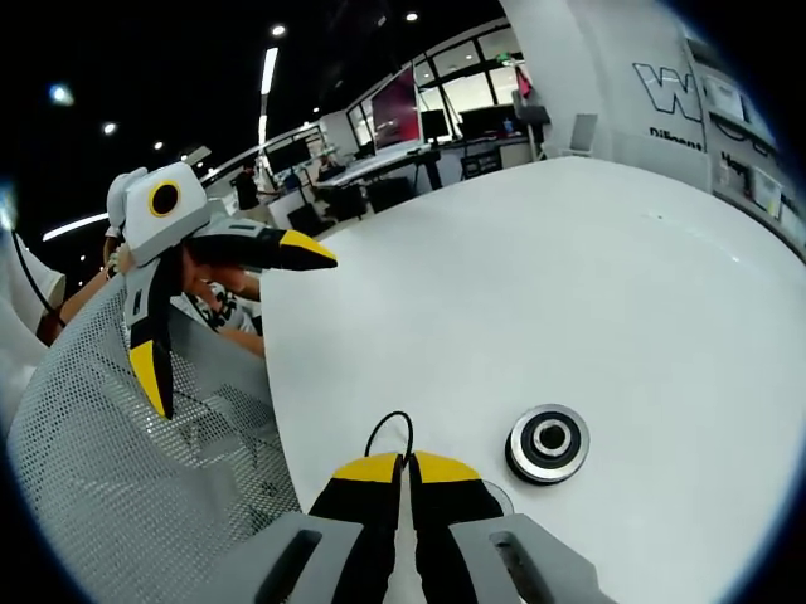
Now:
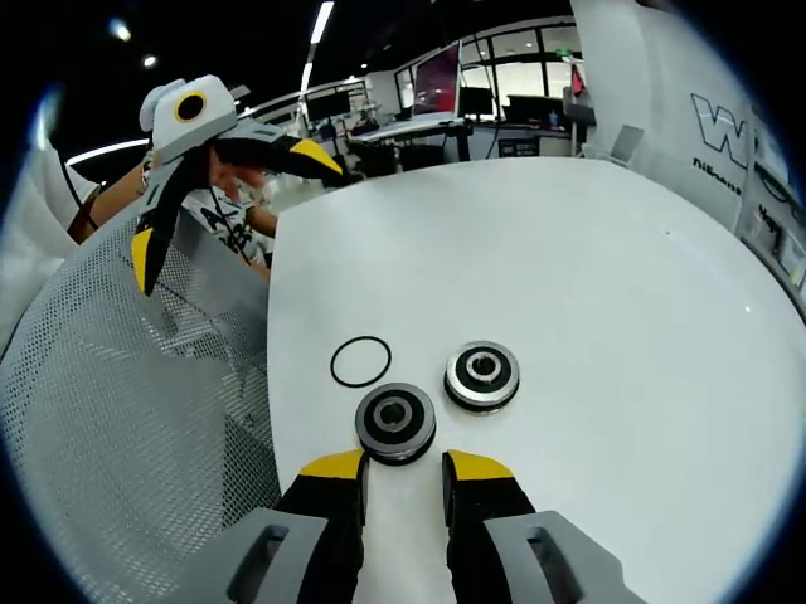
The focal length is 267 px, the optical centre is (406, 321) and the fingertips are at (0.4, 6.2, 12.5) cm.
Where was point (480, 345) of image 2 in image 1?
[542, 411]
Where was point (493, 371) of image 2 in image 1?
[563, 442]
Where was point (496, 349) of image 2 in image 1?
[560, 412]
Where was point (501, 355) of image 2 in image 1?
[567, 418]
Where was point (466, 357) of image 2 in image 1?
[531, 431]
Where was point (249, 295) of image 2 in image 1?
[247, 378]
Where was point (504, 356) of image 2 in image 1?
[570, 419]
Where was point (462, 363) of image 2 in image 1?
[528, 437]
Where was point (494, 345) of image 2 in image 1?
[556, 408]
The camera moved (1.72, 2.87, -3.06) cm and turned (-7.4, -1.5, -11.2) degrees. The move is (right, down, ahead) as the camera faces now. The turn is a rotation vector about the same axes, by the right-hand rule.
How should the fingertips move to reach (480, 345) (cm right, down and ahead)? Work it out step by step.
In image 1: (542, 411)
Lens distortion: too large to triangulate
Estimated depth ≈ 15.6 cm
Right of the camera ≈ 4.5 cm
Down from the camera ≈ 1.5 cm
Offset = (right, down, depth) - fingertips = (4.5, 1.5, 15.6) - (0.4, 6.2, 12.5) = (4.1, -4.7, 3.1) cm
Between the fingers? no
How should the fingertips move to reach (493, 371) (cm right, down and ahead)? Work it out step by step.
In image 1: (563, 442)
Lens distortion: too large to triangulate
Estimated depth ≈ 14.0 cm
Right of the camera ≈ 4.8 cm
Down from the camera ≈ 2.8 cm
Offset = (right, down, depth) - fingertips = (4.8, 2.8, 14.0) - (0.4, 6.2, 12.5) = (4.4, -3.4, 1.5) cm
Between the fingers? no
